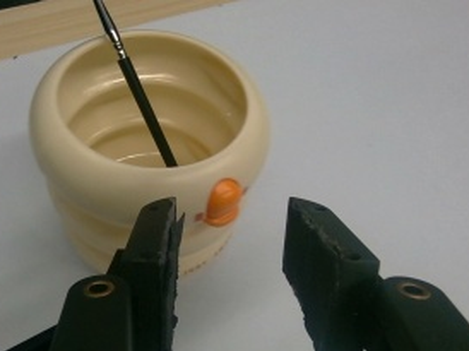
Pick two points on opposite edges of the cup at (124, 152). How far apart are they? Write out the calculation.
Physical span ≈ 9.2 cm
Edges: (35, 152), (266, 152)
Apparent span = 266 - 35 = 231 px
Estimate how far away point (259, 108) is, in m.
0.159
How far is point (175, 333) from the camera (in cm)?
20.4
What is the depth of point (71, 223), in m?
0.170
